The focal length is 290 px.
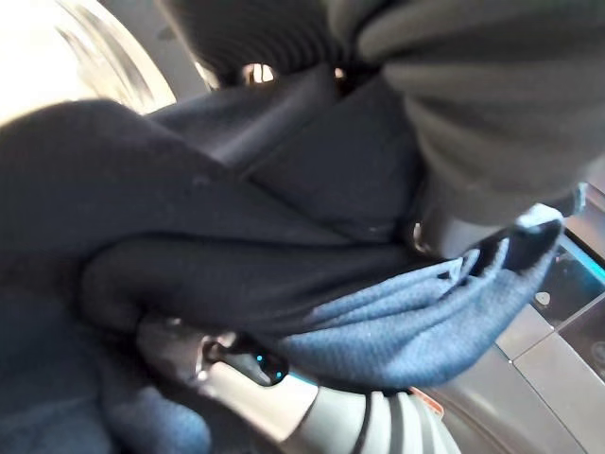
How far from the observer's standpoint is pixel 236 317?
8.0 cm

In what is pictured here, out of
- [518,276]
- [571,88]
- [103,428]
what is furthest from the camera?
[518,276]

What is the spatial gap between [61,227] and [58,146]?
0.020 m

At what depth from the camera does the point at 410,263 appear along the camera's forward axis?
89 mm

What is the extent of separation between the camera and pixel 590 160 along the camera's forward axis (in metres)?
0.067

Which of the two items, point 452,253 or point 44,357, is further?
point 452,253

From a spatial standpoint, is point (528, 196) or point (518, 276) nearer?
point (528, 196)

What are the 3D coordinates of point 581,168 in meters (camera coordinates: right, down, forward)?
(0.063, -0.018, 0.068)

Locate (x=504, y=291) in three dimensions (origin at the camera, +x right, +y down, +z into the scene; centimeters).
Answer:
(6.6, 1.6, 10.1)

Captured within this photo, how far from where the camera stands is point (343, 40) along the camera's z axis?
6.0cm

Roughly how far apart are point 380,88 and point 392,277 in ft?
0.170

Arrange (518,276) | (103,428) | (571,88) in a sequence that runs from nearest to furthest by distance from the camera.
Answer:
(571,88)
(103,428)
(518,276)

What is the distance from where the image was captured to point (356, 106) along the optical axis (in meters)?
0.081

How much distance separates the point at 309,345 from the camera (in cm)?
8.2

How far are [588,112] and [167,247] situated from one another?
10.3 cm

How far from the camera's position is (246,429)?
0.282 ft

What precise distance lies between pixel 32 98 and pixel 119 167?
20.4 centimetres

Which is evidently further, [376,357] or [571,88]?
[376,357]

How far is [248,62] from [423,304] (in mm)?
84

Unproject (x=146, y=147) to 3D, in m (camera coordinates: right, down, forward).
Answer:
(-0.045, -0.026, 0.080)

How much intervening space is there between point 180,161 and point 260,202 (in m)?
0.023

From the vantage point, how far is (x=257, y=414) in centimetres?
8.0

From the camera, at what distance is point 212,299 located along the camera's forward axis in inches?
3.09
